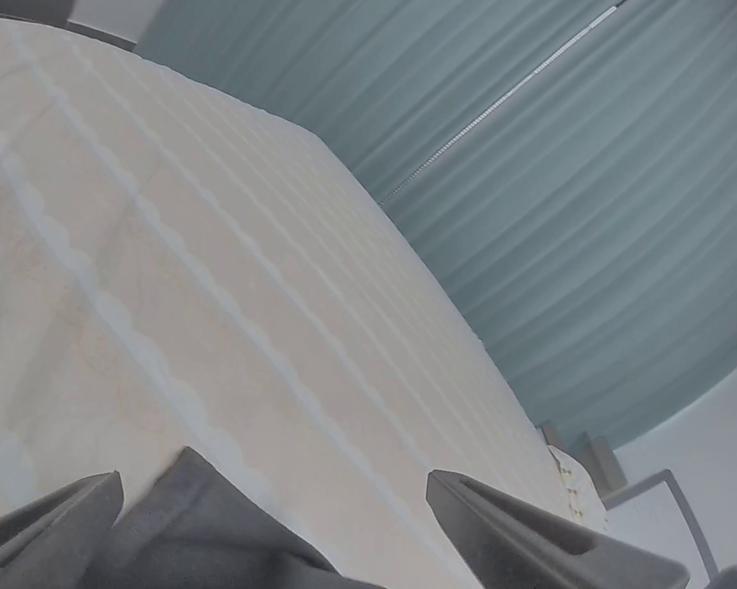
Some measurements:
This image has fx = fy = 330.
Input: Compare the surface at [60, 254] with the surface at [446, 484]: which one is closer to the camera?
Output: The surface at [446, 484].
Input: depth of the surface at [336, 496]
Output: 0.180 m from the camera.
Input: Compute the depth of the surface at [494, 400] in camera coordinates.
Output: The depth is 0.769 m.
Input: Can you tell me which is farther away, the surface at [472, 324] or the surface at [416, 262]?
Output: The surface at [472, 324] is more distant.
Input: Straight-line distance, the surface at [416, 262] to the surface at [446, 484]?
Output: I'd say 0.937 m.
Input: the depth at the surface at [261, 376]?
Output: 0.189 m.
